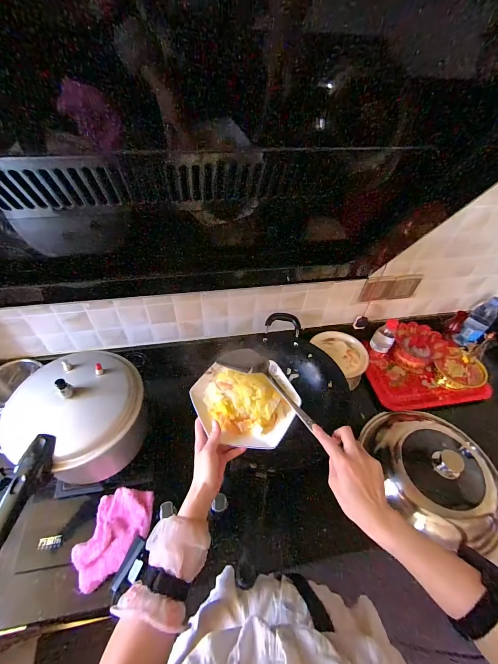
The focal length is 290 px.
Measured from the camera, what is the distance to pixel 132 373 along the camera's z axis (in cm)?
63.9

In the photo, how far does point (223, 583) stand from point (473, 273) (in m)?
1.06

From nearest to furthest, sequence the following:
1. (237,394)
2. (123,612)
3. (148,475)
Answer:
(123,612) < (237,394) < (148,475)

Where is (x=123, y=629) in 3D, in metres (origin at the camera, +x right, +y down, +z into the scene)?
(-0.161, 0.379, 0.357)

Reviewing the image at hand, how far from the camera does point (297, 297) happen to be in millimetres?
854

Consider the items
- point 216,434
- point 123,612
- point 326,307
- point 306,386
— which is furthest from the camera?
point 326,307

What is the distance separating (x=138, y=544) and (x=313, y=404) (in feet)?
1.63

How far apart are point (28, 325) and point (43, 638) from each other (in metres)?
1.18

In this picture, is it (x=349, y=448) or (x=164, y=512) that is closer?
(x=349, y=448)

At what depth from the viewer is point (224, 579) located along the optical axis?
492 millimetres

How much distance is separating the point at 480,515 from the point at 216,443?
2.193 feet

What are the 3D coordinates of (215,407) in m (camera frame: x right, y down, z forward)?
(-0.069, 0.154, 0.581)

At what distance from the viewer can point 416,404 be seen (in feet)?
3.19

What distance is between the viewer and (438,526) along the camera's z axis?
705mm

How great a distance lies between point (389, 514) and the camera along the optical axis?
0.41 meters

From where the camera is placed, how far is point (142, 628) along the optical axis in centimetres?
35.0

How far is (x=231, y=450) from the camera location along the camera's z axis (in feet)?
1.77

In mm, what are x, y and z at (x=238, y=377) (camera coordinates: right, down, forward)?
(-23, 96, 611)

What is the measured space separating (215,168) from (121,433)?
0.56 m

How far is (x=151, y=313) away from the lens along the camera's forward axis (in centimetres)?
79.3

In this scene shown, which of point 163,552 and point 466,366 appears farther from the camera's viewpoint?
point 466,366

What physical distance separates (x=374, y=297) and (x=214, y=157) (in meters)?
0.60
